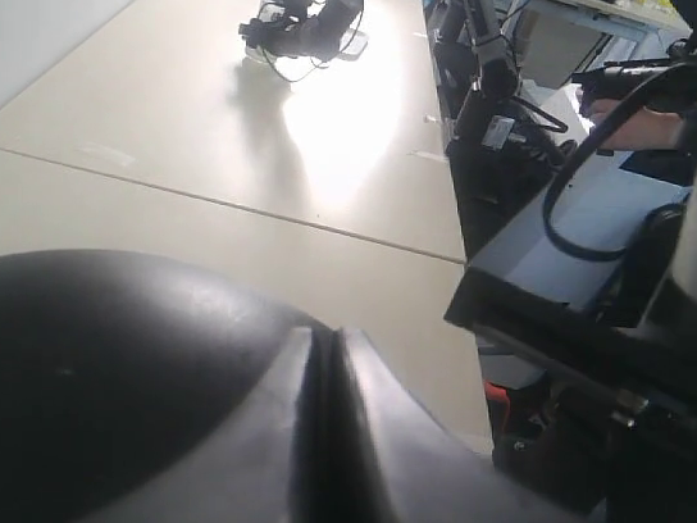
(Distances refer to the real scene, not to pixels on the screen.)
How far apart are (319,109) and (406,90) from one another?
0.238m

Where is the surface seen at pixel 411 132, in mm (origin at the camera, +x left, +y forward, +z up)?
(-114, 1135, 232)

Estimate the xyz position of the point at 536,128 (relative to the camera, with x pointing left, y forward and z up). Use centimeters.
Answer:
(-33.9, 115.2, 24.0)

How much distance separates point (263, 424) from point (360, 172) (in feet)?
3.027

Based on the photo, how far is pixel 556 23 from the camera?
2344mm

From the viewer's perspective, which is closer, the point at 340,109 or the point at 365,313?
the point at 365,313

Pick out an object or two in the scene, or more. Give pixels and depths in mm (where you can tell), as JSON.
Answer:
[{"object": "table", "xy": [177, 151], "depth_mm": 915}, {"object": "looped cable", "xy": [547, 215]}]

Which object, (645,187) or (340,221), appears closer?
(340,221)

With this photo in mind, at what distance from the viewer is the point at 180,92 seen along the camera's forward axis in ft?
3.487

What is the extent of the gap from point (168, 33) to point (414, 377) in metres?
0.913

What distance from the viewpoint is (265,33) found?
1071 mm

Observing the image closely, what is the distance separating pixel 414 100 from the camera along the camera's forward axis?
123.8 centimetres

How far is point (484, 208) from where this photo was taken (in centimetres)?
127.3

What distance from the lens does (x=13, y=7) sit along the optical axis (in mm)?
802

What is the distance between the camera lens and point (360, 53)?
137.8 cm

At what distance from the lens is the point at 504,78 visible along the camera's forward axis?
0.999m
